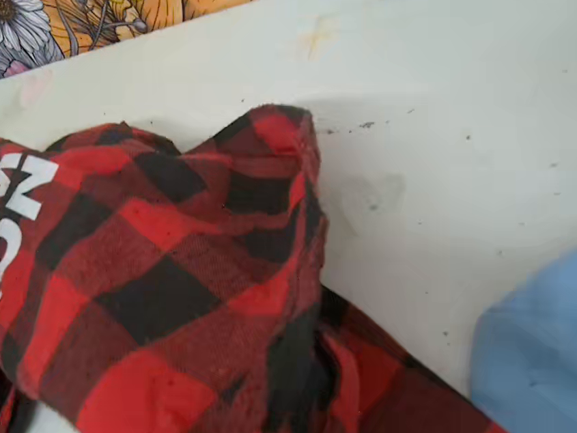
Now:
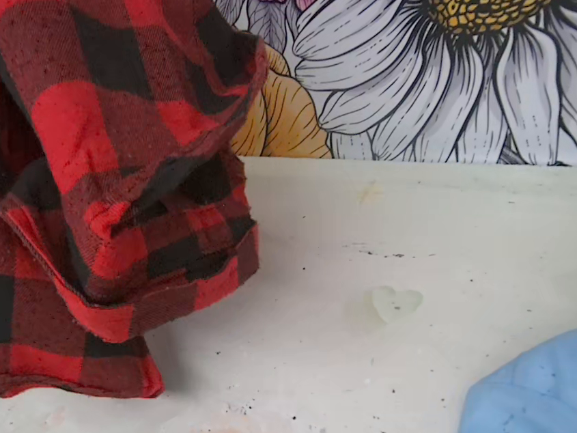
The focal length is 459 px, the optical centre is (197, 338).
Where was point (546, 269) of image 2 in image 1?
[576, 87]
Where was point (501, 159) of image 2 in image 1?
out of view
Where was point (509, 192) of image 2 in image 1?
out of view
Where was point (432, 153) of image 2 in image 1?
out of view
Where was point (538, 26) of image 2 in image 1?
out of view
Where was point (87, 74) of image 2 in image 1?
moved
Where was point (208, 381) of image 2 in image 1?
hidden
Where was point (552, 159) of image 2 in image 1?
out of view
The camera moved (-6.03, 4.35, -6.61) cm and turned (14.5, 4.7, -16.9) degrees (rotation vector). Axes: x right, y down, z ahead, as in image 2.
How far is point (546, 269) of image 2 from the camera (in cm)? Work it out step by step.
Match in image 1: (576, 87)
Lens distortion: small, but non-square pixels can throw off triangulation
Depth ≈ 30.0 cm
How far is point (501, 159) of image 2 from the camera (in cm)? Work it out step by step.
Match in image 1: out of view, so can't triangulate
Depth ≈ 40.5 cm
